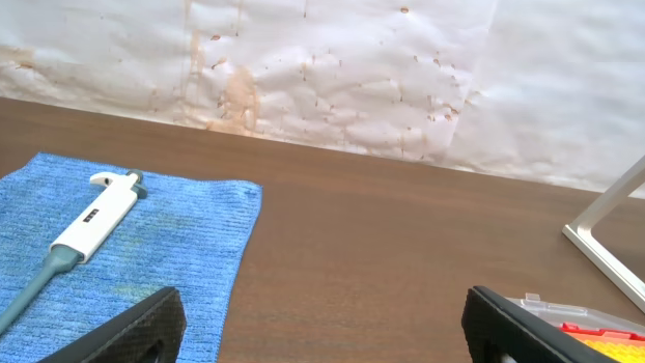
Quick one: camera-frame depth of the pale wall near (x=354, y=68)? roughly 56.1 centimeters
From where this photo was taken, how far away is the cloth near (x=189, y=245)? roughly 33.9 centimeters
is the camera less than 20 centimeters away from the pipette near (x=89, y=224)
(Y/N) N
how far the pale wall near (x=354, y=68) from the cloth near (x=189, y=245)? roughly 38.5 centimeters
